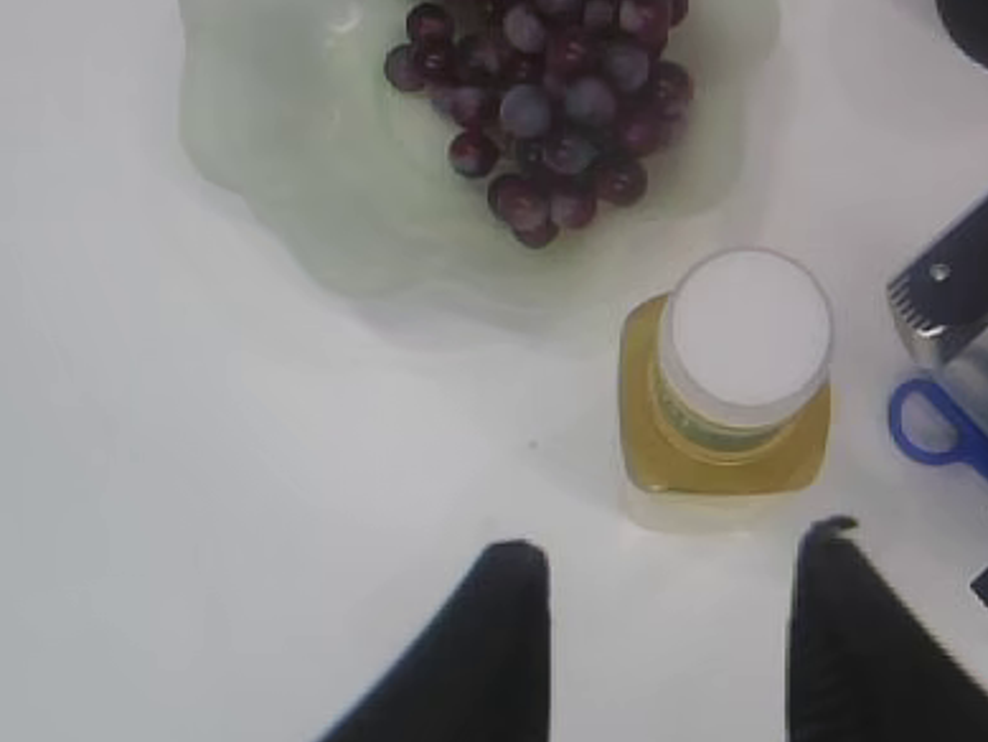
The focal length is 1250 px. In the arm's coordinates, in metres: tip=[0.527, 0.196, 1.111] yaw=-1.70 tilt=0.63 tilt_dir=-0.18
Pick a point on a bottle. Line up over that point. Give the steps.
Bottle: at (725, 357)
Going straight down, the gripper lands at: (621, 632)
Error right in the image ≈ 0.019 m
Error up in the image ≈ 0.060 m
Image right, in the arm's axes = (cos(yaw), sin(yaw)) = (cos(-1.70), sin(-1.70)) = (-0.129, -0.992)
Image up, in the arm's axes = (-sin(yaw), cos(yaw)) = (0.992, -0.129)
Move = error right × image right + error up × image up = 0.019 × (-0.129, -0.992) + 0.060 × (0.992, -0.129) = (0.057, -0.027) m
New position = tip + move = (0.527, 0.196) + (0.057, -0.027) = (0.584, 0.169) m
Distance to move = √(0.057² + (-0.027)²) = 0.063 m
Lined up to begin with (within 0.02 m)? 0.063 ≥ 0.02, so no
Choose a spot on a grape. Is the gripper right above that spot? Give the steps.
Grape: at (527, 113)
Going straight down, the gripper lands at: (621, 632)
Error right in the image ≈ -0.036 m
Error up in the image ≈ 0.175 m
Image right, in the arm's axes = (cos(yaw), sin(yaw)) = (cos(-1.70), sin(-1.70)) = (-0.129, -0.992)
Image up, in the arm's axes = (-sin(yaw), cos(yaw)) = (0.992, -0.129)
Move = error right × image right + error up × image up = -0.036 × (-0.129, -0.992) + 0.175 × (0.992, -0.129) = (0.178, 0.013) m
New position = tip + move = (0.527, 0.196) + (0.178, 0.013) = (0.705, 0.209) m
Distance to move = √(0.178² + 0.013²) = 0.178 m
Lined up (within 0.02 m)? 0.178 ≥ 0.02, so no
